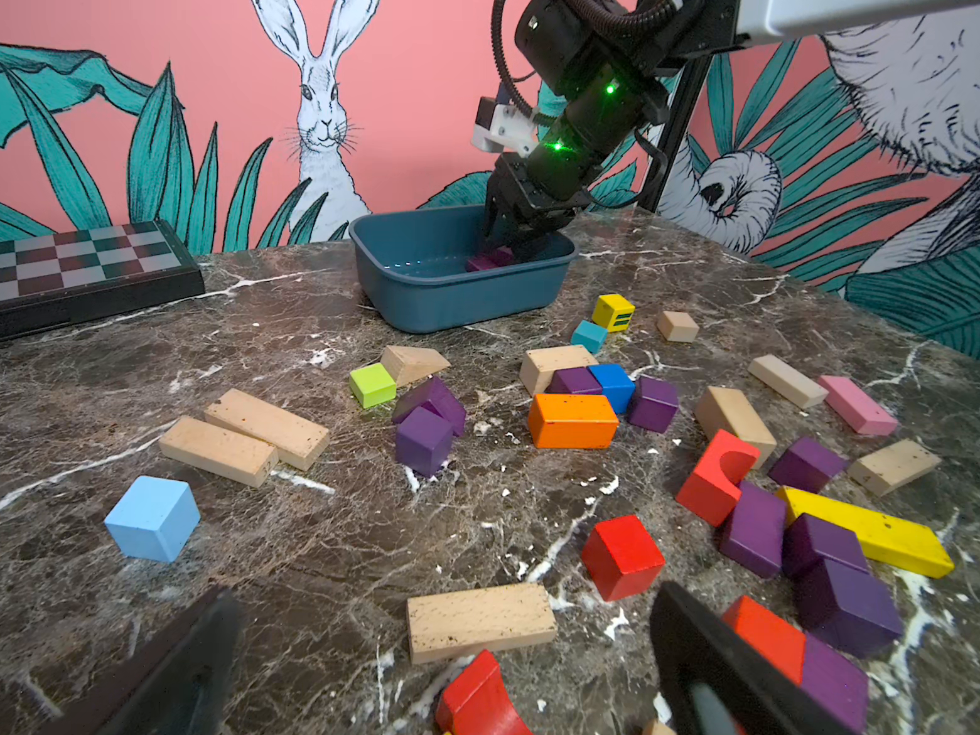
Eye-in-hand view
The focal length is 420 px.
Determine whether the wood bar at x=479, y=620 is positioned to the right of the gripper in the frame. yep
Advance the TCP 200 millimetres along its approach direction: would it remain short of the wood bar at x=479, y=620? nope
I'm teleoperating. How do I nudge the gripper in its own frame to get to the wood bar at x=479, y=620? 19 millimetres right / 115 millimetres down / 73 millimetres forward
